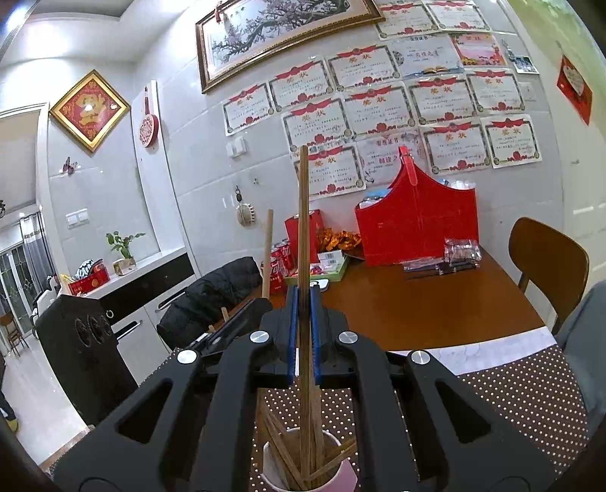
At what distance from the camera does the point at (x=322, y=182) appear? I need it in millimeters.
958
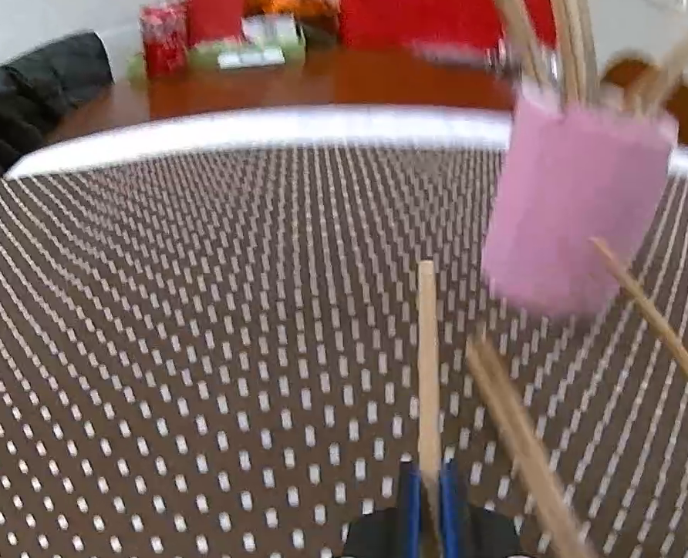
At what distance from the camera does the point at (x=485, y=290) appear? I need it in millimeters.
243
